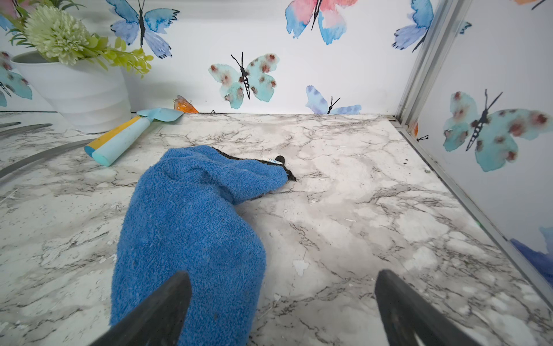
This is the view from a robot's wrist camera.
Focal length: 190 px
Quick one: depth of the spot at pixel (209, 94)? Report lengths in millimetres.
445 mm.
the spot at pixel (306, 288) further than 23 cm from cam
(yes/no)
no
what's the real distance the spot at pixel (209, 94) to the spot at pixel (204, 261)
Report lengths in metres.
Just about 0.385 m.
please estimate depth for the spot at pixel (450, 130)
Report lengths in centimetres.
35.0 cm, roughly.
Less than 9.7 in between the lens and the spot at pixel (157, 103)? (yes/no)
no
